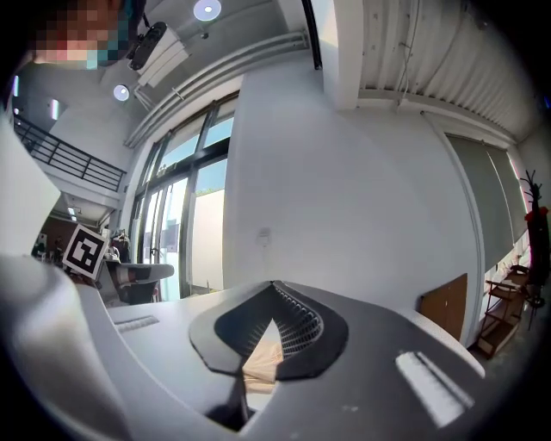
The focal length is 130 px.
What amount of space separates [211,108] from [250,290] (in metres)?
3.601

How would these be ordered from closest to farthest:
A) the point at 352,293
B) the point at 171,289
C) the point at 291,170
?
the point at 352,293 → the point at 291,170 → the point at 171,289

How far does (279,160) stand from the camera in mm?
1057

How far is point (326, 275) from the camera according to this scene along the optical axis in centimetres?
76.8

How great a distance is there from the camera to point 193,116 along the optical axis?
102.85 inches

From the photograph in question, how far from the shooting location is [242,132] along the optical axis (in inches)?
50.71

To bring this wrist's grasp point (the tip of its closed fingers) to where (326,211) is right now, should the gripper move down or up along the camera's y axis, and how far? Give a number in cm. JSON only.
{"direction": "up", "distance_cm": 9.8}

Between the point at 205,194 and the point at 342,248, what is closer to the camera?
the point at 342,248

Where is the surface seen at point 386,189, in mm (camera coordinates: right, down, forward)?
(813, -203, 760)

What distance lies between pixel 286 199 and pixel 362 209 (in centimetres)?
55.1

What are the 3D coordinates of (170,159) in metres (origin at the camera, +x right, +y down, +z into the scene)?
(-2.372, -1.316, 2.319)

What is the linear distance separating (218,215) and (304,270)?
118.6 cm

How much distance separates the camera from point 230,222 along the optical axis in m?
1.060

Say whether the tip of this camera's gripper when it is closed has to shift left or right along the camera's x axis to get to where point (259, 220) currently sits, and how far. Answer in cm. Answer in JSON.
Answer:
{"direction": "left", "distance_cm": 11.1}

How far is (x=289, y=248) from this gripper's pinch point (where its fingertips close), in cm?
79.6

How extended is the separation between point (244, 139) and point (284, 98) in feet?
2.521

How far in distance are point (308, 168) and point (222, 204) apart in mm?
1089

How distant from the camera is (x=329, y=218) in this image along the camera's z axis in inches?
33.30

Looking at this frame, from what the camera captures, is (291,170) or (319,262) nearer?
(319,262)

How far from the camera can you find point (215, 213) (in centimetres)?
153.9

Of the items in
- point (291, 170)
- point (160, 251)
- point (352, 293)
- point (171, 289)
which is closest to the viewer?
point (352, 293)

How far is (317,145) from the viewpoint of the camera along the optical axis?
3.240ft

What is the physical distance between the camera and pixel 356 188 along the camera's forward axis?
829mm

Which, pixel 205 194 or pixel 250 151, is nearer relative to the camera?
pixel 250 151

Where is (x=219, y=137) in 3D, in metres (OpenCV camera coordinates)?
(-0.926, -1.358, 1.888)

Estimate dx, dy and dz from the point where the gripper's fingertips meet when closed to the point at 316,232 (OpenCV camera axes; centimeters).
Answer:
(28.7, 4.3, 74.5)

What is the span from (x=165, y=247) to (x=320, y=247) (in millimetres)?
2261
